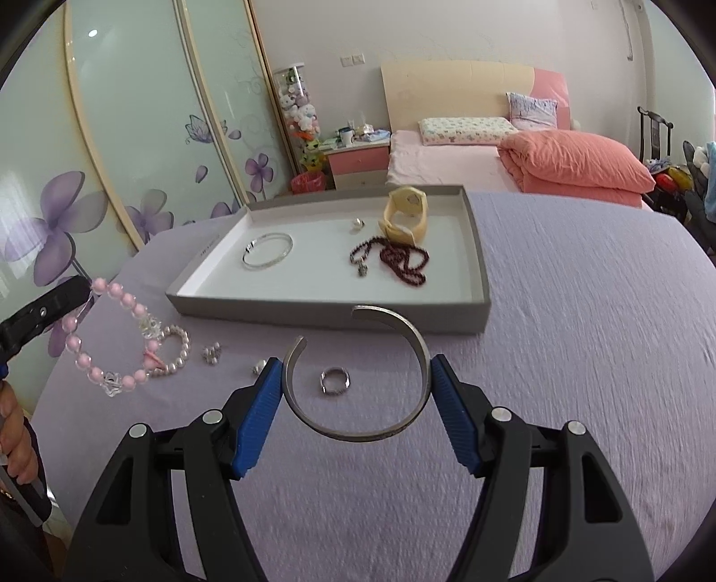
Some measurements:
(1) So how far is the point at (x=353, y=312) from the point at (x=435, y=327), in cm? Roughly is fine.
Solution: Close to 8 centimeters.
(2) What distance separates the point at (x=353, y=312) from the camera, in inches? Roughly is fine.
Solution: Looks like 5 inches.
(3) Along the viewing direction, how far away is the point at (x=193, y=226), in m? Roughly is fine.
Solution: 0.49 meters from the camera.
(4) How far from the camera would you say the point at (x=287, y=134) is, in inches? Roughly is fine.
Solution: The depth is 77 inches.
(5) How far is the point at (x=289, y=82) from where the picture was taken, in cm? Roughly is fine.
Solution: Somewhere near 155 centimeters.
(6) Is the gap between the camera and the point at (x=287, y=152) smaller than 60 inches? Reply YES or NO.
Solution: NO
